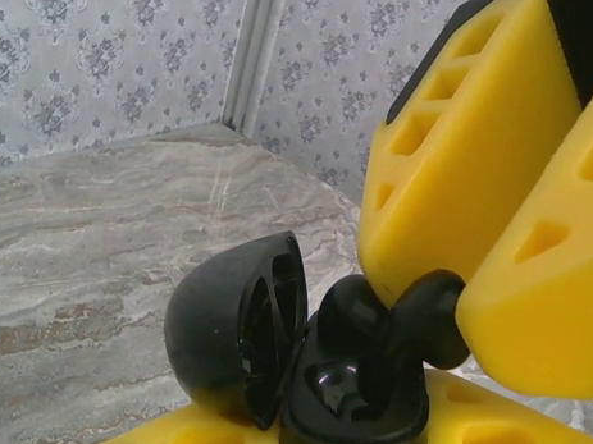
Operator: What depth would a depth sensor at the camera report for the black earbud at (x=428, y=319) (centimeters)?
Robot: 7.0
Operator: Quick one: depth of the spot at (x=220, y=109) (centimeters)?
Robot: 83.8
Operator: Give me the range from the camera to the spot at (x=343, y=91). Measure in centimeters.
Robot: 75.0
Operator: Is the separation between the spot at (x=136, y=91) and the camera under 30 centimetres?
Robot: no
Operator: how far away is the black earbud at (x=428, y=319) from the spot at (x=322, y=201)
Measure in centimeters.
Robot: 60.2
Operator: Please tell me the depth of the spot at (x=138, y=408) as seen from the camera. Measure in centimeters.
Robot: 34.9
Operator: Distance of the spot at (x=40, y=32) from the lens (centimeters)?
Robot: 54.1
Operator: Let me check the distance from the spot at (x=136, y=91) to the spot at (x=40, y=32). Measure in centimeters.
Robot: 15.2
